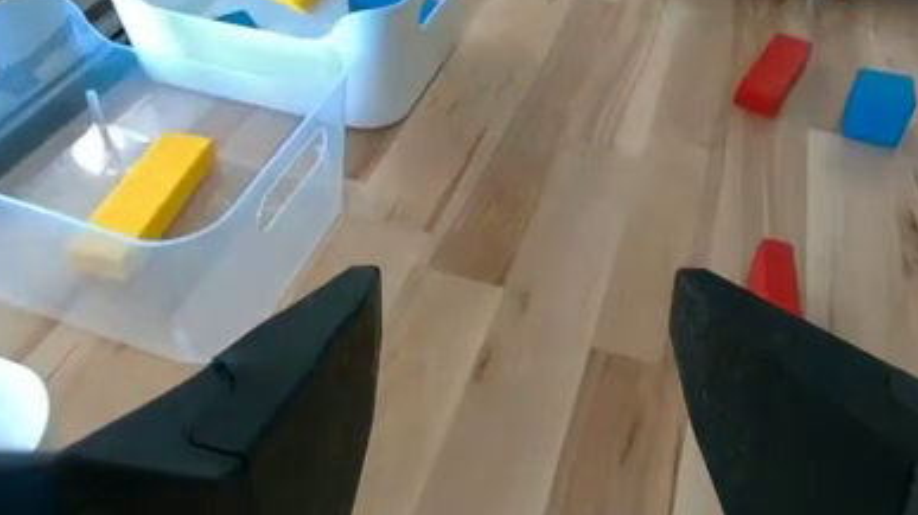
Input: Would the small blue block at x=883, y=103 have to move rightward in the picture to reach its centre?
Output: No
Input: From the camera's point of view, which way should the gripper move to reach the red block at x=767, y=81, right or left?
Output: Right
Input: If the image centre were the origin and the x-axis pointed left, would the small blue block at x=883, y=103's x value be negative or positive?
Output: Negative
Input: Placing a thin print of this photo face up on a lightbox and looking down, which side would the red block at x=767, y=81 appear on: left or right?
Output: Right
